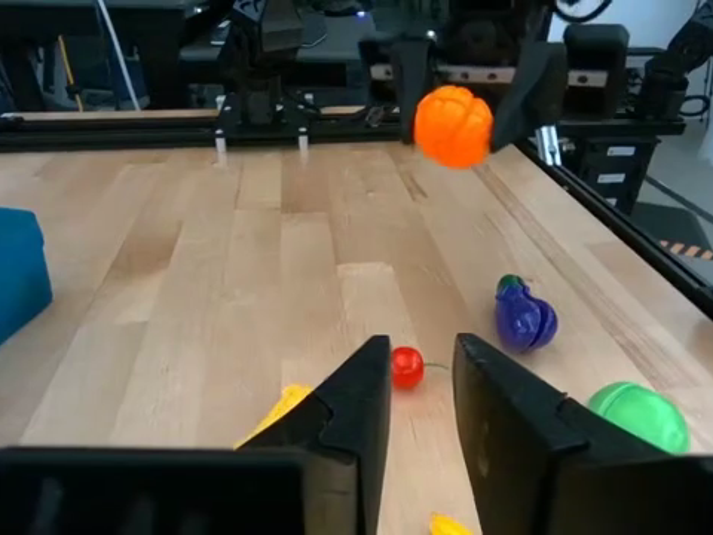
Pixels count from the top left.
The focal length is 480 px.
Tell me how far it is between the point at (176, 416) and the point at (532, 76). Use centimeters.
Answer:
29.8 centimeters
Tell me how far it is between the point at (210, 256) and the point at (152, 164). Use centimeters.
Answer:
24.1 centimeters
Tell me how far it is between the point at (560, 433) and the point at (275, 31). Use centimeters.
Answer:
60.7 centimeters
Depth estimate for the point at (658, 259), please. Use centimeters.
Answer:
42.5 centimeters
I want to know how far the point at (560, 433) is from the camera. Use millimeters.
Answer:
61 millimeters
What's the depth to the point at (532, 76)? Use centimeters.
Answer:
29.6 centimeters
